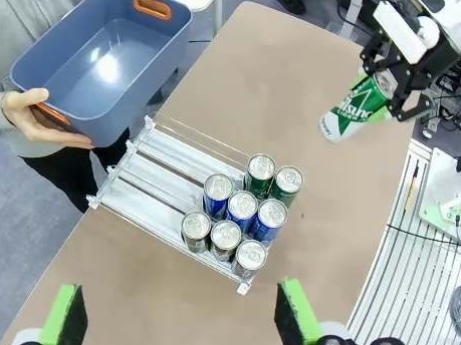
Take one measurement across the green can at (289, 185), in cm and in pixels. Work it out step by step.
True size ≈ 5.0 cm
Endpoints: (274, 176), (298, 191)
Size in the image = √((298 − 274)² + (191 − 176)²) = 28 px
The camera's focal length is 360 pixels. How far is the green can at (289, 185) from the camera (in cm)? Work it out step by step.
Depth = focal length × true size ÷ size in the image = 360 × 5.0 ÷ 28 = 64.3 cm
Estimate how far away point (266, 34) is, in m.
0.951
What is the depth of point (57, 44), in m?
0.575
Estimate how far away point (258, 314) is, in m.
0.659
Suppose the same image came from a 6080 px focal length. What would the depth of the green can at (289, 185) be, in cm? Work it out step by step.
Depth = focal length × true size ÷ size in the image = 6080 × 5.0 ÷ 28 = 1085.7 cm
